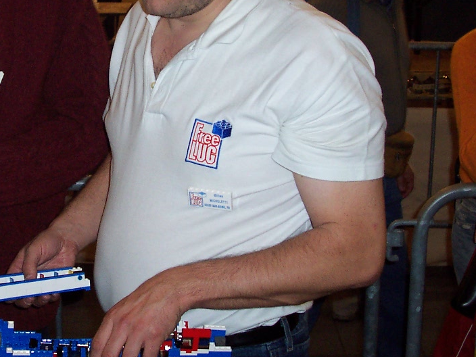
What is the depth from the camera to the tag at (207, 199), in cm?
153.0
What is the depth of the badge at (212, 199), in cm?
153.0
